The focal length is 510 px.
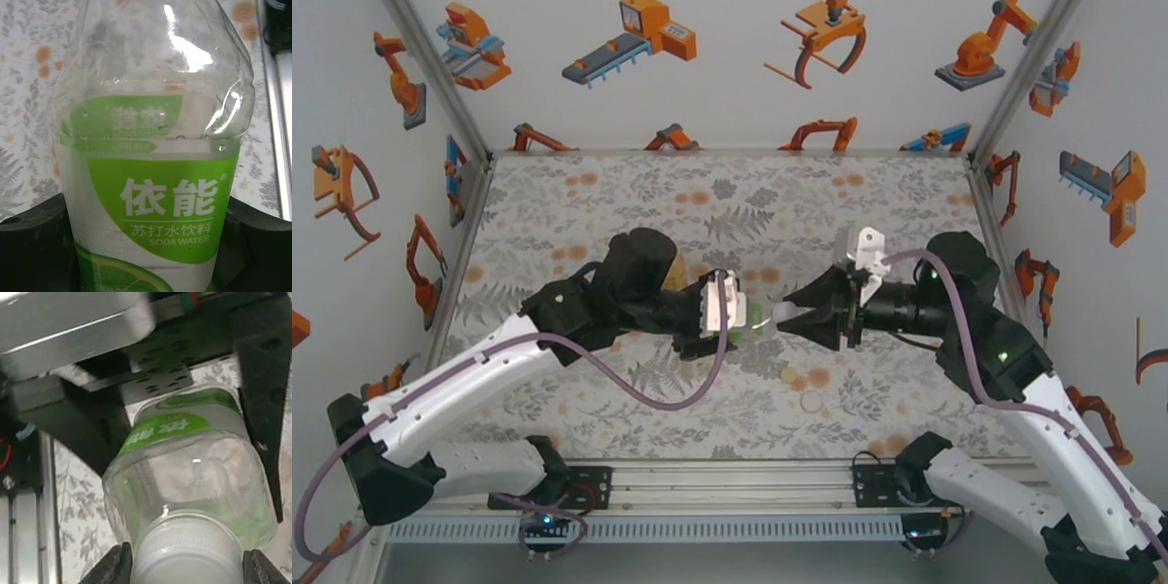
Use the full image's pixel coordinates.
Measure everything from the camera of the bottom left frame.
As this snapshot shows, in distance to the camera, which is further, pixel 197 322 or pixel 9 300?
pixel 197 322

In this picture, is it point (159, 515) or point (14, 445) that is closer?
point (159, 515)

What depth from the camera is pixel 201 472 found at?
0.173m

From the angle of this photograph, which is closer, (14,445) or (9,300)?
(9,300)

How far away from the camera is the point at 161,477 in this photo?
6.84 inches

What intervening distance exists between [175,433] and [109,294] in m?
0.071

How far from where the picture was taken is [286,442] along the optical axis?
59.9 cm

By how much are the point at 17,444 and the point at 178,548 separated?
1.642ft

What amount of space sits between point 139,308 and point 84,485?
46.3 cm

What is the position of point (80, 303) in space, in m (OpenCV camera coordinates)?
(-0.015, -0.032, 0.126)

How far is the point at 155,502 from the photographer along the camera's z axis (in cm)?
17.3

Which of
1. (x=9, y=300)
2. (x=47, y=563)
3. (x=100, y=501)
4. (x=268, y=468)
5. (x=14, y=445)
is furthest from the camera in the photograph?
(x=14, y=445)

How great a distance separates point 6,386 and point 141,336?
1.376ft

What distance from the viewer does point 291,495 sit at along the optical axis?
1.812ft

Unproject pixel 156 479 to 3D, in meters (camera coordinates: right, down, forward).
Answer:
(0.004, 0.014, 0.174)

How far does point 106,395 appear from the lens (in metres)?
0.227

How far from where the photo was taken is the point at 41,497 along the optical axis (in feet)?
1.895

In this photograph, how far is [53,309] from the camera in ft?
0.416

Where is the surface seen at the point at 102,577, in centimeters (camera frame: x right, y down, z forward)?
(-1.0, 3.2, 11.5)

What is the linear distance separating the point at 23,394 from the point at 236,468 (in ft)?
0.266

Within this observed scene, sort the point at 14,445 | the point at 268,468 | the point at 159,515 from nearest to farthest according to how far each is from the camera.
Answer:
the point at 159,515 < the point at 268,468 < the point at 14,445

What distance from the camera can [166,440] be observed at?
0.180 metres

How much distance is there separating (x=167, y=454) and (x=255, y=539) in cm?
4.6
